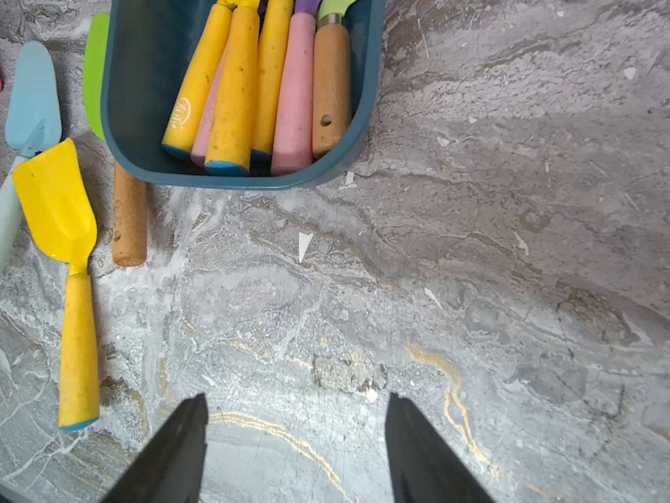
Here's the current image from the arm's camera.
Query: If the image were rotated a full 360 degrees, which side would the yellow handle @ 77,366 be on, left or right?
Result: left
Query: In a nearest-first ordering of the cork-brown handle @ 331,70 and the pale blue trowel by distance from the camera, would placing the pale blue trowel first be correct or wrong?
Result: wrong
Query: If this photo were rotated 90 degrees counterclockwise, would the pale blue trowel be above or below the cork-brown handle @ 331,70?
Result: below
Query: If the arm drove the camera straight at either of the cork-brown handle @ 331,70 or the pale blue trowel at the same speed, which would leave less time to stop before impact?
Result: the cork-brown handle
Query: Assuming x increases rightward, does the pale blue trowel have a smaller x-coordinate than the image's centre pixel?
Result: yes
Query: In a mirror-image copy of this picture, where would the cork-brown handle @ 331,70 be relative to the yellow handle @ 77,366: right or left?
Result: left
